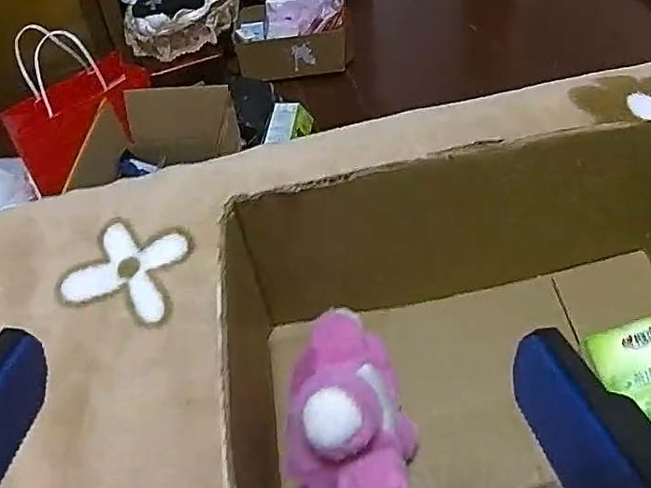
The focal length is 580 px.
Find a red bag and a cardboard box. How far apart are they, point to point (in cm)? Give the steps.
Red bag: pixel (47, 128), depth ≈ 78.1 cm
Cardboard box: pixel (176, 123), depth ≈ 83.7 cm
Gap in the image plane ≈ 18.3 cm
Depth gap = 83.7 - 78.1 = 5.6 cm
Distance = √(gap in the image plane² + depth gap²) = √(18.3² + 5.6²) = 19.1 cm
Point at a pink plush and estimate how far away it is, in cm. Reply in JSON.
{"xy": [347, 443], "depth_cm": 17.0}
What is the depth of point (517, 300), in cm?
29.9
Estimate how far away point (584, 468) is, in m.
0.075
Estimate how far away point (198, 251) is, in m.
0.369
